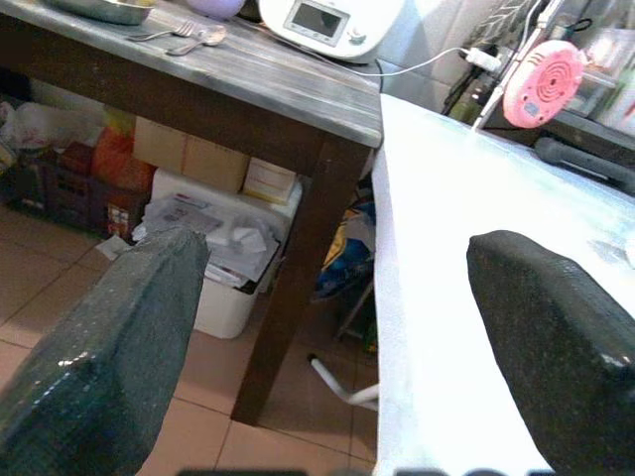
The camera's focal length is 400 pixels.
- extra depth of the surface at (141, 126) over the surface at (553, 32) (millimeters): 323
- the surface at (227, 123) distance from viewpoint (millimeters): 533
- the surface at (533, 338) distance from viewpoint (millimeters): 74
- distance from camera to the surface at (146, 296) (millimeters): 66
